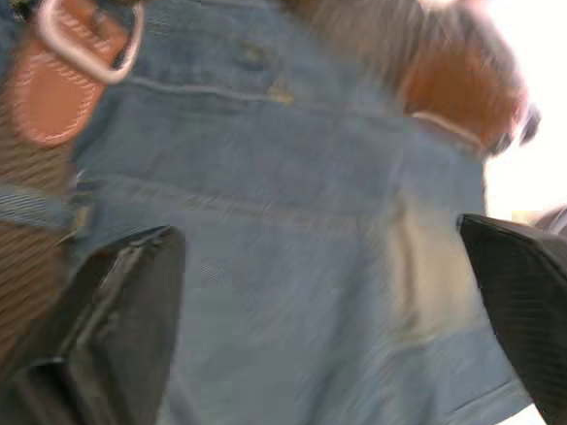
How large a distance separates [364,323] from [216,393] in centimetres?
11.2

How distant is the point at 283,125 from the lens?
25.8 centimetres

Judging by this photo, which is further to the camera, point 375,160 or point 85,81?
point 375,160

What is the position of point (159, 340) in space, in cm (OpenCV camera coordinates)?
(-2.5, 2.5, 7.7)

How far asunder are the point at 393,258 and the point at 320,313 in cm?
9.2

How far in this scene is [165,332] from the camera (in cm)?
8.1

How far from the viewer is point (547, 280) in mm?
67

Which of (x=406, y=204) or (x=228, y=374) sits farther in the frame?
(x=406, y=204)

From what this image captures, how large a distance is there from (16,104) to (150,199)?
0.07 m

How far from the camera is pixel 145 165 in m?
0.19

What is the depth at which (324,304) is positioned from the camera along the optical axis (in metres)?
0.24

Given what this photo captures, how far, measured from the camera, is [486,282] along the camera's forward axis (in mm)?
89

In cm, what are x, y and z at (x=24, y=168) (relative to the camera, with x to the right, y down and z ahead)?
(-9.9, -1.7, 14.8)

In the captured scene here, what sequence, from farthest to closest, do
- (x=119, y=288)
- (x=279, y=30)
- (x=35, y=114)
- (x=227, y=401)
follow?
(x=279, y=30), (x=227, y=401), (x=35, y=114), (x=119, y=288)

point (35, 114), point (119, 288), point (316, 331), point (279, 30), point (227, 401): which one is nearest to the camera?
point (119, 288)

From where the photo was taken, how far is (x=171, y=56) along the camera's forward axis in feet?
0.70

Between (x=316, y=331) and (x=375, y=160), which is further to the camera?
(x=375, y=160)

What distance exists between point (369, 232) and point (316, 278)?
0.07 m

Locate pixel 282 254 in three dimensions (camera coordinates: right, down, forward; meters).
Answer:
(-0.001, 0.025, 0.233)

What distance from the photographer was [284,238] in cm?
23.7

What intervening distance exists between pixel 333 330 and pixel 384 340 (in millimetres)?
51

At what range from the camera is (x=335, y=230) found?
263 mm

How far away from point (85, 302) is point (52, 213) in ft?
0.35
